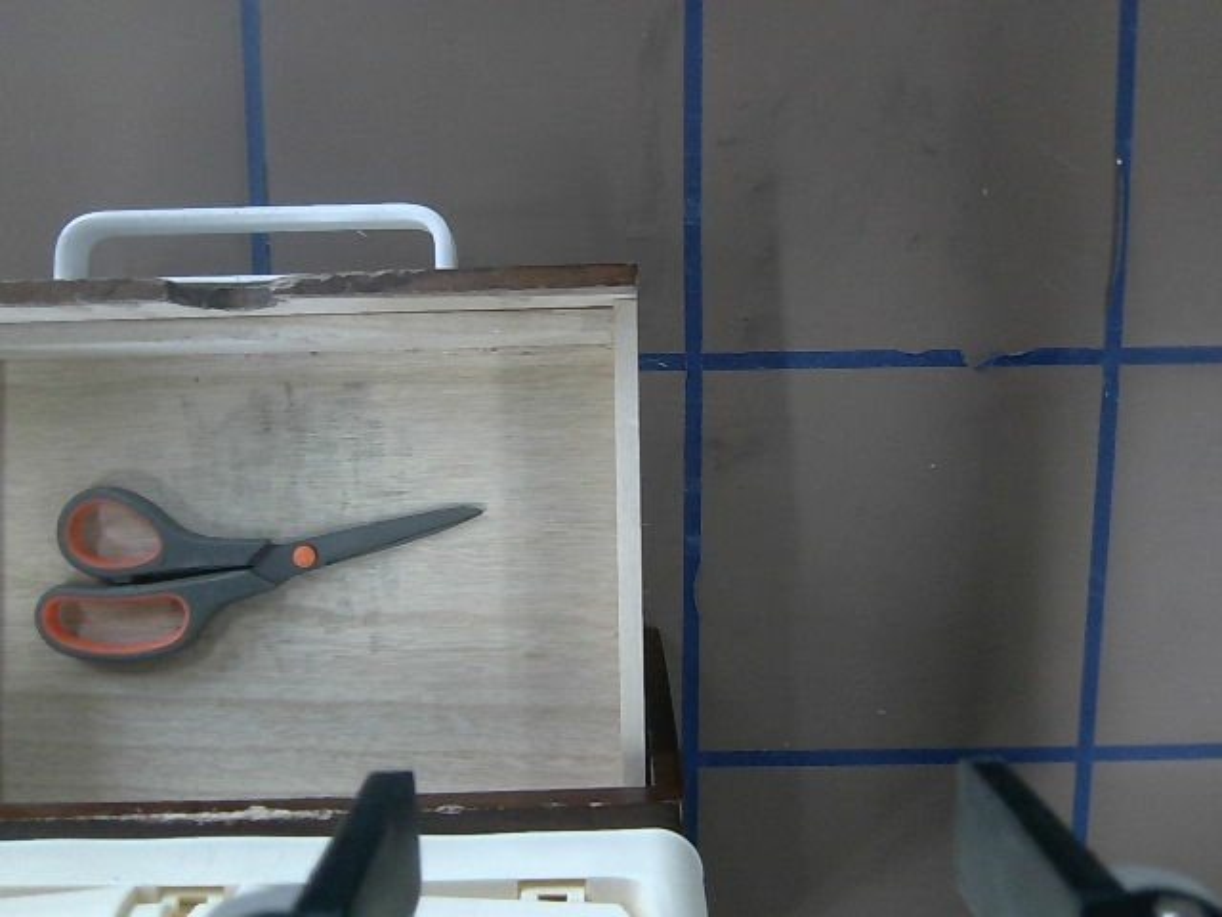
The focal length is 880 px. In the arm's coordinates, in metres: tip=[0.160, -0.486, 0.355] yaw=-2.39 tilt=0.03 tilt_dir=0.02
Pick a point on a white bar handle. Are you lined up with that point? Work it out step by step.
White bar handle: pixel (86, 230)
Spot straight below the gripper: (654, 516)
Gap right in the picture ≈ -0.238 m
Gap up in the picture ≈ 0.143 m
Picture right, in the arm's axes = (cos(yaw), sin(yaw)) = (cos(-2.39), sin(-2.39)) = (-0.731, -0.683)
Picture up, in the arm's axes = (-sin(yaw), cos(yaw)) = (0.683, -0.731)
Move = gap right * picture right + gap up * picture up = -0.238 * (-0.731, -0.683) + 0.143 * (0.683, -0.731) = (0.272, 0.058) m
Target = tip + move = (0.160, -0.486) + (0.272, 0.058) = (0.432, -0.428) m
Length of the move = sqrt(0.272^2 + 0.058^2) = 0.278 m
Lined up (within 0.02 m)? 0.278 >= 0.02, so no
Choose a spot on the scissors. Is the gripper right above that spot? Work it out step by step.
Scissors: pixel (172, 577)
Spot straight below the gripper: (654, 516)
Gap right in the picture ≈ -0.215 m
Gap up in the picture ≈ -0.007 m
Picture right, in the arm's axes = (cos(yaw), sin(yaw)) = (cos(-2.39), sin(-2.39)) = (-0.731, -0.683)
Picture up, in the arm's axes = (-sin(yaw), cos(yaw)) = (0.683, -0.731)
Move = gap right * picture right + gap up * picture up = -0.215 * (-0.731, -0.683) + (-0.007) * (0.683, -0.731) = (0.152, 0.152) m
Target = tip + move = (0.160, -0.486) + (0.152, 0.152) = (0.312, -0.334) m
Length of the move = sqrt(0.152^2 + 0.152^2) = 0.215 m
Lined up (within 0.02 m)? 0.215 >= 0.02, so no
